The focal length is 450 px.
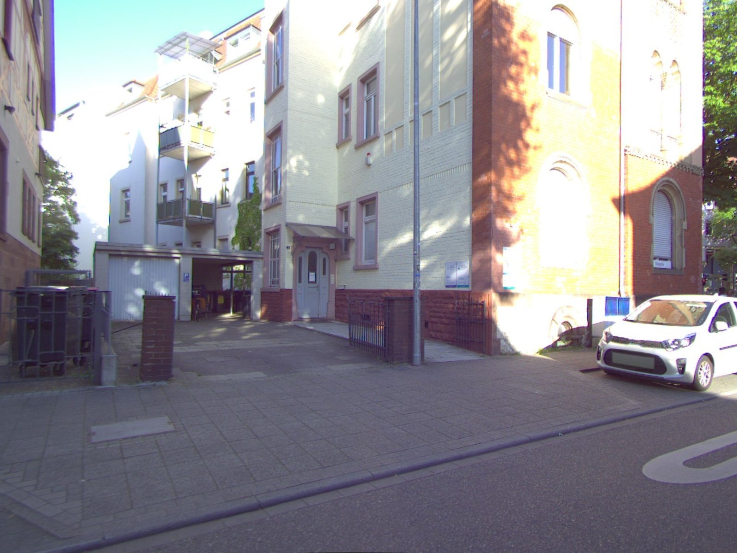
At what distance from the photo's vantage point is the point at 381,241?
13881mm

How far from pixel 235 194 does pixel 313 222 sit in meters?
11.4

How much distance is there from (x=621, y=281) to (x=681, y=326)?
5768mm

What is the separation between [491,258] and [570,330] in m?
3.31

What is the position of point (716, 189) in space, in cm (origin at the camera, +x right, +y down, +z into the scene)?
(1329, -321, 1772)

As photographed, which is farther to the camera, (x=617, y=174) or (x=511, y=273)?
(x=617, y=174)

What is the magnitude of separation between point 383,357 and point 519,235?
15.0 ft

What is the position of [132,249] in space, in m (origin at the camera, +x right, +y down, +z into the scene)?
(-7.98, -0.88, 15.14)

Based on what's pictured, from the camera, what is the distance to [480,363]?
27.5 feet

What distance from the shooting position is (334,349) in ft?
30.9

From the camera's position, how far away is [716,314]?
8.20 meters

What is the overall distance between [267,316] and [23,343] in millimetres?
9379

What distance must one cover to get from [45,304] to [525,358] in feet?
27.4

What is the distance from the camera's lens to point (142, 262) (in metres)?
15.4

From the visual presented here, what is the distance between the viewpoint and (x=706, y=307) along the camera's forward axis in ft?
26.1

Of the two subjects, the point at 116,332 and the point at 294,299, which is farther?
the point at 294,299

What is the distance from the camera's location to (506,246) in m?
10.5

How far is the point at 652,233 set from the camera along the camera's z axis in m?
14.2

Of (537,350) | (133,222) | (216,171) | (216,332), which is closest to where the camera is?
(537,350)

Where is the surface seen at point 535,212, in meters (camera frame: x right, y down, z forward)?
(4.03, -1.49, 11.10)

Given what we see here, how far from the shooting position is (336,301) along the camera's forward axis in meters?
16.2

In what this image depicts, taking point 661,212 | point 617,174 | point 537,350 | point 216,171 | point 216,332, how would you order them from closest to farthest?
point 537,350, point 216,332, point 617,174, point 661,212, point 216,171

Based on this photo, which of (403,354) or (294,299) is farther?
(294,299)
